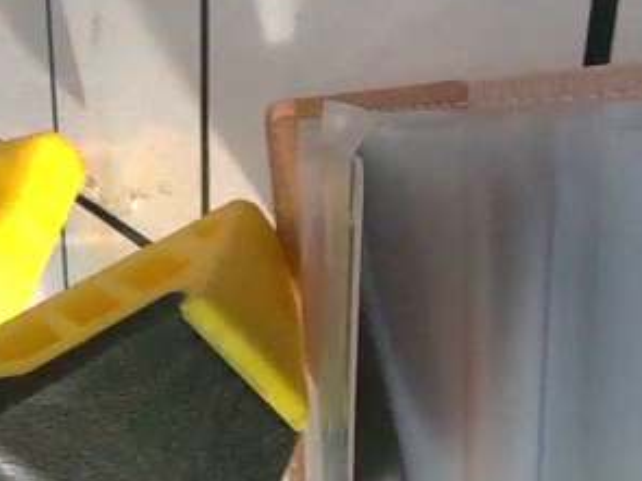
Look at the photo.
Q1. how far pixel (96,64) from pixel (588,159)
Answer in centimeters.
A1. Approximately 16.9 centimeters.

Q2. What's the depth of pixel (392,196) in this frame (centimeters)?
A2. Looks like 12.2 centimeters.

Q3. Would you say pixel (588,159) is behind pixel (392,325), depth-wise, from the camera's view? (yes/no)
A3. No.

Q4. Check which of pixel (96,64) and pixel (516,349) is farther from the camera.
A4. Probably pixel (96,64).

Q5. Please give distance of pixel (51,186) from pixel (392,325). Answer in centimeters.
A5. Roughly 13.9 centimeters in a straight line.

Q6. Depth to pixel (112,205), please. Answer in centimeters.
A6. It's roughly 24.0 centimeters from the lens.

